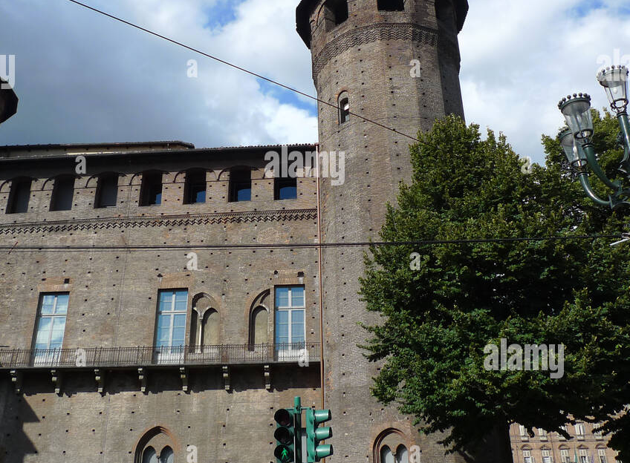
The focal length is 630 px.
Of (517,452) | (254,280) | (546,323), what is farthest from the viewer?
(517,452)

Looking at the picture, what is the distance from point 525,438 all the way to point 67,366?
1765 inches

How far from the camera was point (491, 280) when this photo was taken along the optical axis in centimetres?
1470

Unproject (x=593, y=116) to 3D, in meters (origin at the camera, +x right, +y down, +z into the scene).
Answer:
(8.71, -3.62, 19.74)

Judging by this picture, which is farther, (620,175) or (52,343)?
(52,343)

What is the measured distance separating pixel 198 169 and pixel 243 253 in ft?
14.7

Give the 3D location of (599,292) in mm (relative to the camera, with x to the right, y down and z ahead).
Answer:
(6753, 1441, 15198)

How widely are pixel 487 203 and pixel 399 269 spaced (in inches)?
111

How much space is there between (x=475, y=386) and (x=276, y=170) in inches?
566

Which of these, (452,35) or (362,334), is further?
(452,35)

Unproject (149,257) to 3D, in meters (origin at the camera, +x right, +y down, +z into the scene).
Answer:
(-6.44, 1.02, 24.59)

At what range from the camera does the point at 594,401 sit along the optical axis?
1406 cm

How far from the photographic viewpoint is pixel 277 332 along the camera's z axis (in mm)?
22816

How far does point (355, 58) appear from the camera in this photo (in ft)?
81.4

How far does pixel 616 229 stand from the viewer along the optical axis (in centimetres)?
1616

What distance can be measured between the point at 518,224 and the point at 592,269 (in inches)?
86.2

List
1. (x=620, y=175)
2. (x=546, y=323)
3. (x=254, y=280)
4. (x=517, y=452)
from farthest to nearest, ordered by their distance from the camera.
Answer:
(x=517, y=452), (x=254, y=280), (x=620, y=175), (x=546, y=323)

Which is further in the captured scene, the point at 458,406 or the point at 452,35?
the point at 452,35

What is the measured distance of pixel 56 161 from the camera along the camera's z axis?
26.8m

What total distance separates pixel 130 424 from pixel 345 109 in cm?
1365

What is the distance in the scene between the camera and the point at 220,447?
21.1 meters

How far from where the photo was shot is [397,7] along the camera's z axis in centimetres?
2686

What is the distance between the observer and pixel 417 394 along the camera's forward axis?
1444 cm
